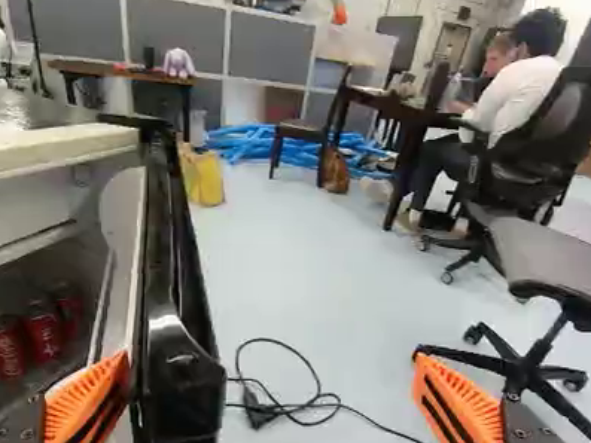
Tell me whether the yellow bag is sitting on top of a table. No, the yellow bag is on the floor.
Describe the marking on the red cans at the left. White lettering
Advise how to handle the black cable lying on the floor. Lift it gently by the plug and coil it loosely so it doesn't snag or trip anyone.
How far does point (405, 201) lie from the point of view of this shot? 275 centimeters
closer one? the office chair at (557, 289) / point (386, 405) the office chair at (557, 289)
